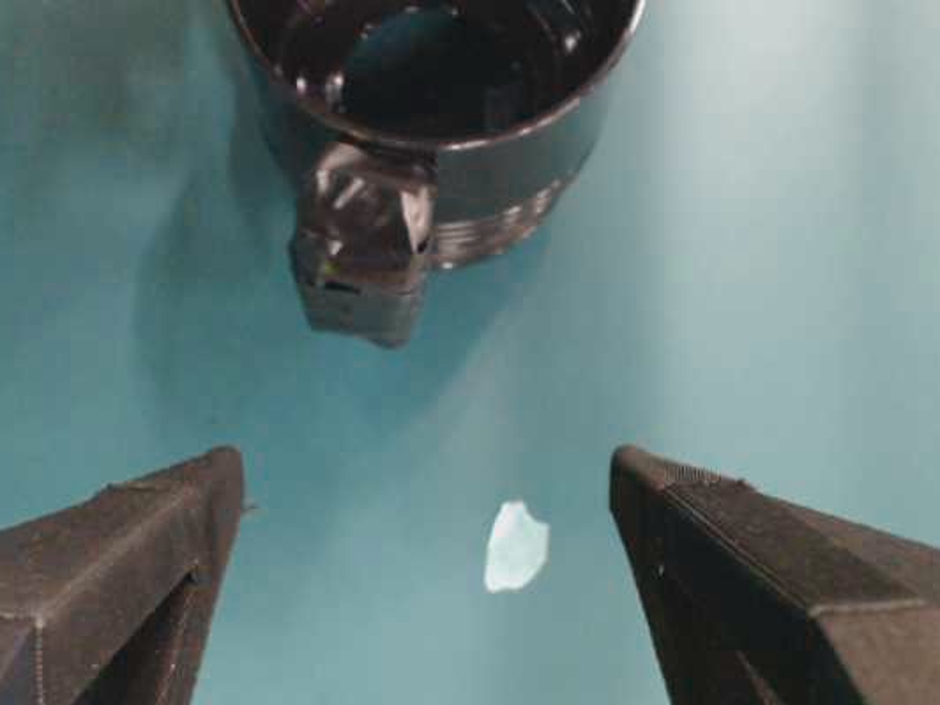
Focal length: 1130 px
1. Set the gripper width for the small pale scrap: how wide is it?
0.5 inches
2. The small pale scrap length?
0.7 inches
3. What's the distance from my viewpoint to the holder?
9.8 inches
